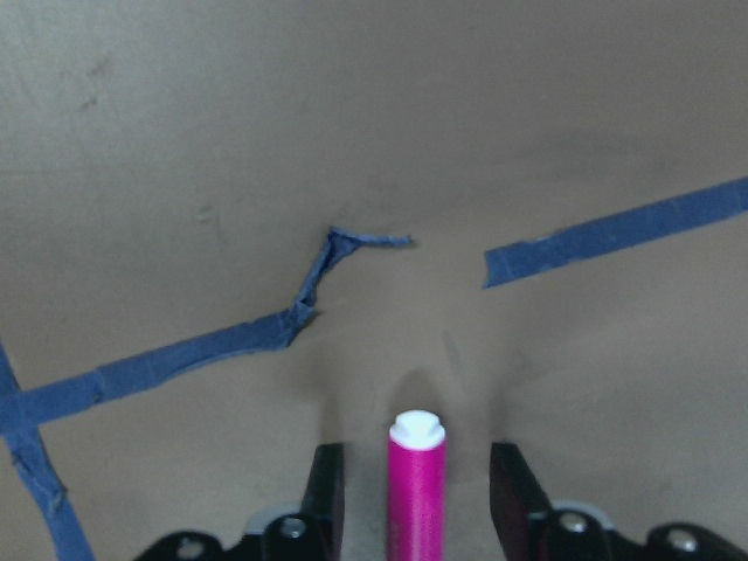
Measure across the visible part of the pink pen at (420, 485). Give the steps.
Physical span ~ 1.5 cm
Edge pixels: (388, 485), (442, 486)
Span in pixels = sqrt((442 - 388)**2 + (486 - 485)**2) = 54 px
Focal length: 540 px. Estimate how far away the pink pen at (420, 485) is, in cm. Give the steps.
Distance from the camera = focal length * physical span / span in pixels = 540 * 1.5 / 54 = 15.0 cm
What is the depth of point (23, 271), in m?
0.141
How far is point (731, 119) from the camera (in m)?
0.146
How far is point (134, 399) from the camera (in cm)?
14.8
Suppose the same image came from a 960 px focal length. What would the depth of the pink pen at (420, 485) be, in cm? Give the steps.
Distance from the camera = focal length * physical span / span in pixels = 960 * 1.5 / 54 = 26.7 cm
